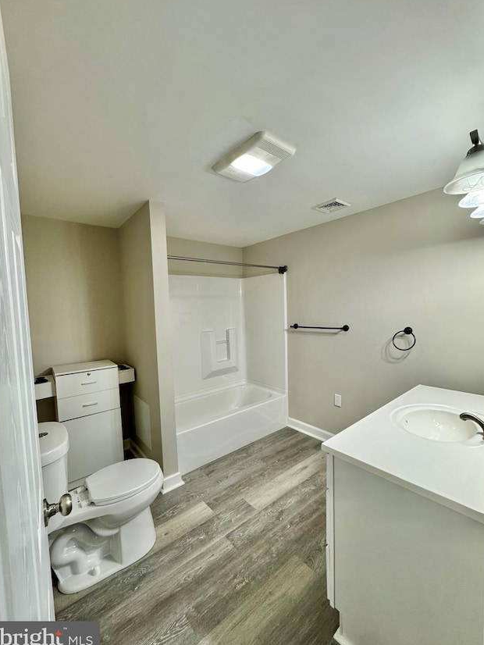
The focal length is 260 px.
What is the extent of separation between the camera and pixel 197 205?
6.85 feet

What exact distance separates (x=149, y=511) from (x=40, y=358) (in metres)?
1.60

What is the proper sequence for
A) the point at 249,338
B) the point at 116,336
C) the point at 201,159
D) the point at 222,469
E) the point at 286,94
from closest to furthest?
the point at 286,94, the point at 201,159, the point at 222,469, the point at 116,336, the point at 249,338

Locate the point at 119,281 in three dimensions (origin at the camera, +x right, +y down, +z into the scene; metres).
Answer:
(-1.26, -0.42, 2.68)

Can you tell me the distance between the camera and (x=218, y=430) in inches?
94.8

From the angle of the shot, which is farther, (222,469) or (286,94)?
(222,469)

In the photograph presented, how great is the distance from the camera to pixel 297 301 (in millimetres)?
2899

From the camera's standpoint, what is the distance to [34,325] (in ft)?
7.39

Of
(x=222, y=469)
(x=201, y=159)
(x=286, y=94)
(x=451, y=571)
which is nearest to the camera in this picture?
(x=451, y=571)

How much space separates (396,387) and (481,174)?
5.22ft

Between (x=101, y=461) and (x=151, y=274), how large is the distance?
5.38 feet

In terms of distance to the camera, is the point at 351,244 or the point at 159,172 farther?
the point at 351,244

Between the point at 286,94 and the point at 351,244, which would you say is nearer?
the point at 286,94

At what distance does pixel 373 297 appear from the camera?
2.26 m

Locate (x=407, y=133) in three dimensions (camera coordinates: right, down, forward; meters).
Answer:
(0.80, -0.92, 1.28)

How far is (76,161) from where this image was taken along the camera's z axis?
1443mm

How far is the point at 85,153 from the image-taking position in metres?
1.37

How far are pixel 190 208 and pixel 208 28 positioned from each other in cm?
138

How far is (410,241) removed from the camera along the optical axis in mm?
2016

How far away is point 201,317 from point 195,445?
1450mm

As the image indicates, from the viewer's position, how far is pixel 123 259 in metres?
2.55

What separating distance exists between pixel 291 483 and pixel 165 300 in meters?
1.75

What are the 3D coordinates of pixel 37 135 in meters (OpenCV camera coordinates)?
(-0.95, -0.87, 1.22)
